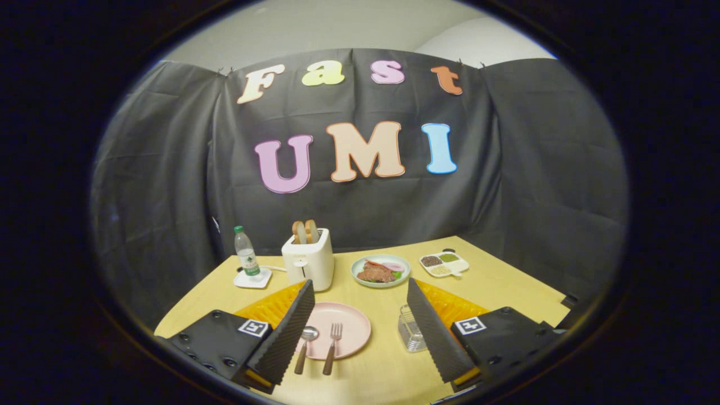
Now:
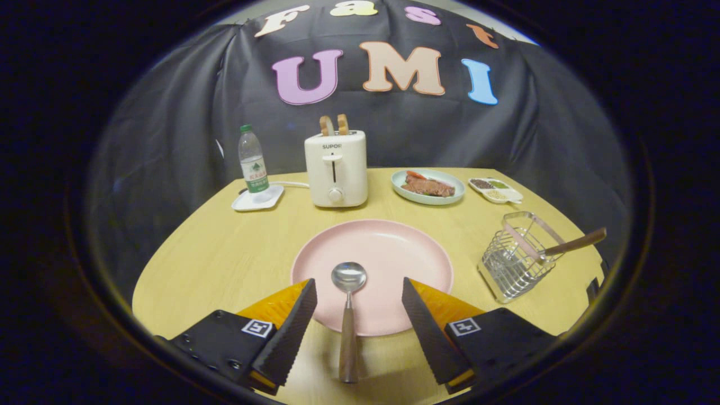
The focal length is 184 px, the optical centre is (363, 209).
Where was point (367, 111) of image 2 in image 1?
[336, 199]
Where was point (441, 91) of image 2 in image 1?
[401, 170]
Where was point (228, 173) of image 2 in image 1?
[224, 246]
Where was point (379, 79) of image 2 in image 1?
[345, 168]
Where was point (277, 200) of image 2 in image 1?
[267, 282]
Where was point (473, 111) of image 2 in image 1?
[432, 183]
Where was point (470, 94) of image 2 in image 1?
[429, 167]
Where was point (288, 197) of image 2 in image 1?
[275, 280]
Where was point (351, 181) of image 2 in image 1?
[316, 277]
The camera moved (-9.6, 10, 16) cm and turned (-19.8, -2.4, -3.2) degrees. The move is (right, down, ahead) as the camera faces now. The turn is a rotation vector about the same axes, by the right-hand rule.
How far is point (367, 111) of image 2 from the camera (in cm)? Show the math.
In image 1: (336, 199)
Lens distortion: too large to triangulate
Estimated depth ≈ 62.5 cm
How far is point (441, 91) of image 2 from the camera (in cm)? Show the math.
In image 1: (401, 170)
Lens distortion: too large to triangulate
Estimated depth ≈ 55.6 cm
